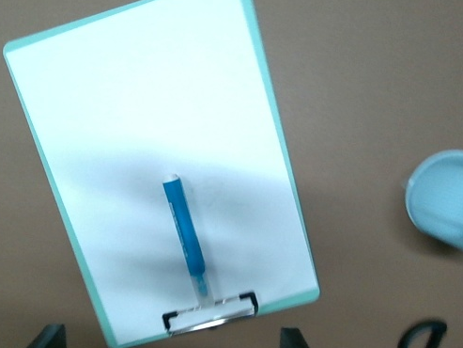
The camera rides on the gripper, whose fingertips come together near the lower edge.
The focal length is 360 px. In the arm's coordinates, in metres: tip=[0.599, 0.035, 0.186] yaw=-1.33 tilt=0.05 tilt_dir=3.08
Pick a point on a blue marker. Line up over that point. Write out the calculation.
Blue marker: pixel (174, 190)
Where the gripper would land: (189, 237)
Gap right in the picture: about -0.014 m
Gap up in the picture: about 0.045 m
Picture right, in the arm's axes = (cos(yaw), sin(yaw)) = (cos(-1.33), sin(-1.33)) = (0.238, -0.971)
Picture up, in the arm's axes = (-sin(yaw), cos(yaw)) = (0.971, 0.238)
Move = gap right * picture right + gap up * picture up = -0.014 * (0.238, -0.971) + 0.045 * (0.971, 0.238) = (0.040, 0.024) m
Target = tip + move = (0.599, 0.035) + (0.040, 0.024) = (0.639, 0.059) m
Distance to move = sqrt(0.040^2 + 0.024^2) = 0.047 m
Already lined up (within 0.02 m)? 0.047 >= 0.02, so no
